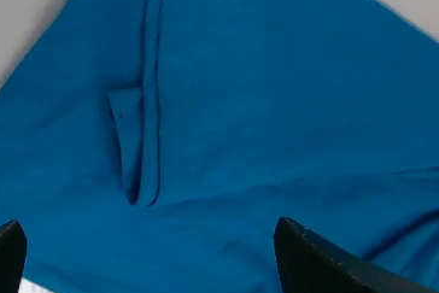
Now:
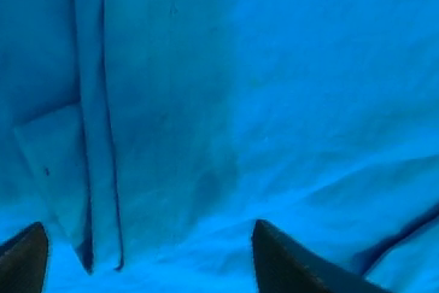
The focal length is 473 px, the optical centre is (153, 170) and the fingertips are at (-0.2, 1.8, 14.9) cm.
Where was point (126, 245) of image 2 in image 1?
[161, 175]
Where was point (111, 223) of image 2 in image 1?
[154, 157]
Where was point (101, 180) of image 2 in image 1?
[150, 128]
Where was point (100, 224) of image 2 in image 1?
[147, 156]
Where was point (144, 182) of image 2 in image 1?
[175, 136]
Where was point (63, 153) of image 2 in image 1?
[130, 109]
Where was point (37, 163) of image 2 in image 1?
[115, 113]
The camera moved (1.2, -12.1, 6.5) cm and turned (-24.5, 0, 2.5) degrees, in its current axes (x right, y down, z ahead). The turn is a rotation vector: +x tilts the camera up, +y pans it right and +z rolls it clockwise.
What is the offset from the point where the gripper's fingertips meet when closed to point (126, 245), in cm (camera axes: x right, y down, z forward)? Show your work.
Match in image 1: (161, 175)
Lens distortion: small
Corrected for the turn = (161, 175) rotated by (24.5, 0, -2.5) degrees = (157, -40)
Shift in y = -40 − 245 = -285 px
Pixels from centre = -40 − 170 = -210 px
Depth = (focal length × move down − pixels from centre × move ahead) / shift = (473 × (-12.1) − (-210) × 6.5) / (-285) = (-5723.3 − (-1365)) / (-285) = -4358.3 / (-285) = 15.3 cm
Right of the camera = (x − centre x) × depth / focal length = (126 − 153) × 15.3 / 473 = -0.9 cm
Down from the camera = (y − centre y) × depth / focal length = (245 − 170) × 15.3 / 473 = 2.4 cm
Offset = (right, down, depth) − fingertips = (-0.9, 2.4, 15.3) − (-0.2, 1.8, 14.9) = (-0.7, 0.6, 0.4) cm
If I closed now, would that point be between the fingertips? yes
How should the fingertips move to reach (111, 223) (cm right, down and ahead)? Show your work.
Match in image 1: (154, 157)
Lens distortion: small
Corrected for the turn = (154, 157) rotated by (24.5, 0, -2.5) degrees = (149, -61)
Shift in y = -61 − 223 = -284 px
Pixels from centre = -61 − 170 = -231 px
Depth = (focal length × move down − pixels from centre × move ahead) / shift = (473 × (-12.1) − (-231) × 6.5) / (-284) = (-5723.3 − (-1501.5)) / (-284) = -4221.8 / (-284) = 14.9 cm
Right of the camera = (x − centre x) × depth / focal length = (111 − 153) × 14.9 / 473 = -1.3 cm
Down from the camera = (y − centre y) × depth / focal length = (223 − 170) × 14.9 / 473 = 1.7 cm
Offset = (right, down, depth) − fingertips = (-1.3, 1.7, 14.9) − (-0.2, 1.8, 14.9) = (-1.1, -0.1, 0.0) cm
If I closed now, would that point be between the fingertips? yes
